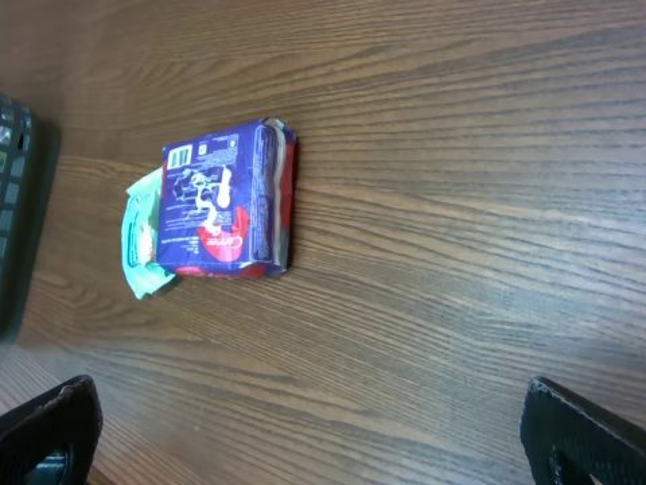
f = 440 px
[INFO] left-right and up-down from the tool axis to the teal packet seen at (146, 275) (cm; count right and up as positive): (-16.9, -14.8)
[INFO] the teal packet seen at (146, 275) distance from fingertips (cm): 39.1
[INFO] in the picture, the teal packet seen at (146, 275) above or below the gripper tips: above
